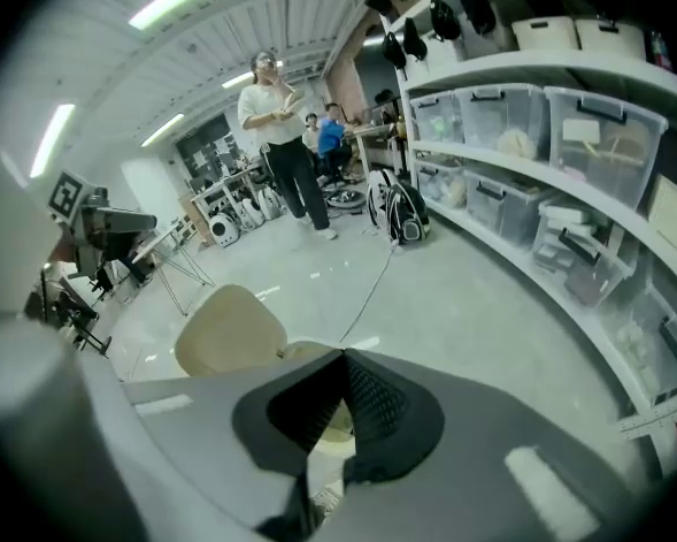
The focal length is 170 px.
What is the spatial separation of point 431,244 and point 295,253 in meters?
1.105

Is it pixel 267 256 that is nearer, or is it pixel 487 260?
pixel 487 260

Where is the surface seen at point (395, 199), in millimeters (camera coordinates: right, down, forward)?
(358, -445, 998)

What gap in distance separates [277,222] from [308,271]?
125.2 centimetres

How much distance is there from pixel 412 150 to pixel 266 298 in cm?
154.7

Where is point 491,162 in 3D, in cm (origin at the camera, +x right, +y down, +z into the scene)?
(70.2, -49.2, 54.9)

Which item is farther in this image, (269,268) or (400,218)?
(269,268)

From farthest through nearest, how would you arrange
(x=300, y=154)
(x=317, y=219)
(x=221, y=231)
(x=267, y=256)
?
(x=221, y=231), (x=267, y=256), (x=317, y=219), (x=300, y=154)

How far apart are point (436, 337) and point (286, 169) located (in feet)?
4.925

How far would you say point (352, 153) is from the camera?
2114 millimetres

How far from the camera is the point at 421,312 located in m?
0.802

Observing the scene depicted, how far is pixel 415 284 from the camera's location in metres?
0.926

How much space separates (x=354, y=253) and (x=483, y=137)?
1.053 metres

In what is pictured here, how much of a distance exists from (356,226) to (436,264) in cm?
81.5

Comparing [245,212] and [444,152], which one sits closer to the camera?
[444,152]

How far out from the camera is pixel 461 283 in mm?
827

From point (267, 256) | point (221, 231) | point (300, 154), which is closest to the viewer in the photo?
point (300, 154)

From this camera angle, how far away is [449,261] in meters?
0.955

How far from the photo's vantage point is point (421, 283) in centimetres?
91.7

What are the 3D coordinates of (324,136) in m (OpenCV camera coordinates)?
(-0.194, -1.773, 1.929)

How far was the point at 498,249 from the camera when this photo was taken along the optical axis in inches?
28.34

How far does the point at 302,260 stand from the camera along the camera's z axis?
1.403 m

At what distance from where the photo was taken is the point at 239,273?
157.1 centimetres
